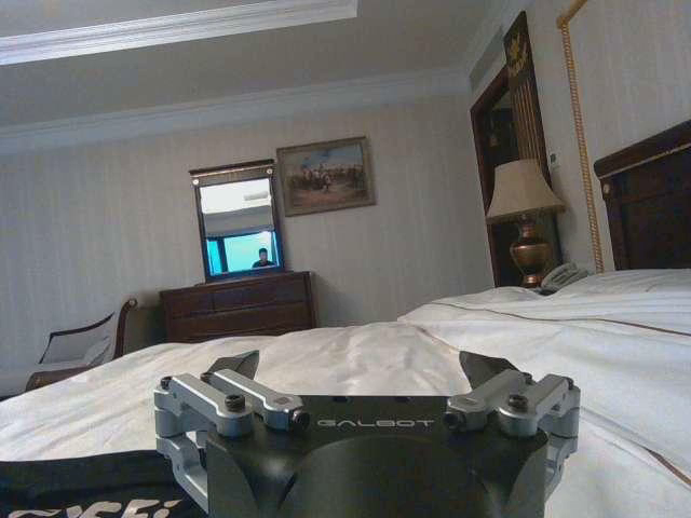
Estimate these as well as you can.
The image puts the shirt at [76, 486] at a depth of 0.46m.
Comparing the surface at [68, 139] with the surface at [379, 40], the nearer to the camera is the surface at [379, 40].
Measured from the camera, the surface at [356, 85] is 3.72m away.
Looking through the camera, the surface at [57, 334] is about 3.61m away.
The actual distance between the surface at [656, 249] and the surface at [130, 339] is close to 3.14m.
